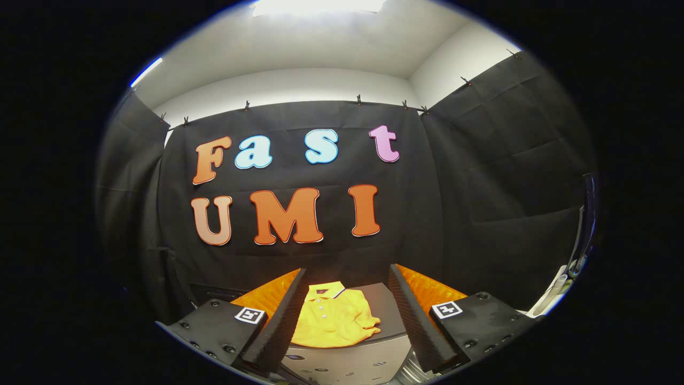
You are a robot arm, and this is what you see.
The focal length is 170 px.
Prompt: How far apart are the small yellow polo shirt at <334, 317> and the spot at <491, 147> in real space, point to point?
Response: 130 cm

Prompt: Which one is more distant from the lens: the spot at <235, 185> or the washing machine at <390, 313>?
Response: the spot at <235, 185>

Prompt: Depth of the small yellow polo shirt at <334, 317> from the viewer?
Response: 43 cm

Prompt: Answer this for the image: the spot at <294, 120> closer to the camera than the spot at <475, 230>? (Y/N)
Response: N

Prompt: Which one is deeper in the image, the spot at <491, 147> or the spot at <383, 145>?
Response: the spot at <383, 145>

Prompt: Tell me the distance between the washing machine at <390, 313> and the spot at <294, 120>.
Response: 144 cm

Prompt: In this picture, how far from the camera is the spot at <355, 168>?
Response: 113 cm

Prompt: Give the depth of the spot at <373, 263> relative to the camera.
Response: 100 cm

